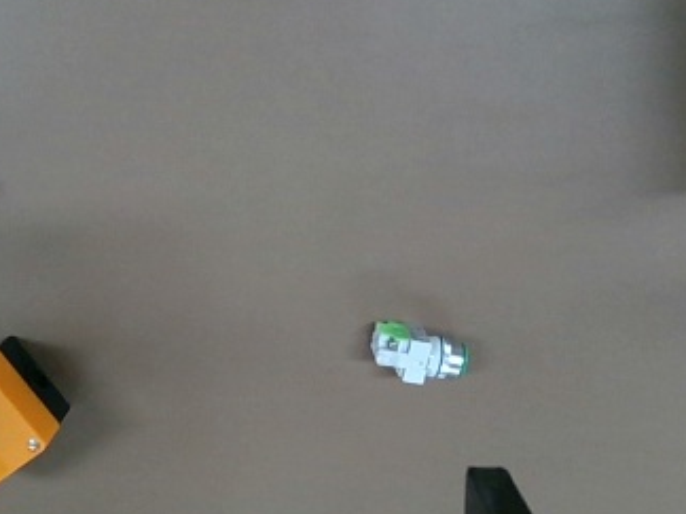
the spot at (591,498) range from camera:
64.8 centimetres
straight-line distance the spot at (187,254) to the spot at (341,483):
20.8 centimetres
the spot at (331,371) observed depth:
60.8 centimetres
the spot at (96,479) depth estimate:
61.8 centimetres
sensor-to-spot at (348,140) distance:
56.7 centimetres
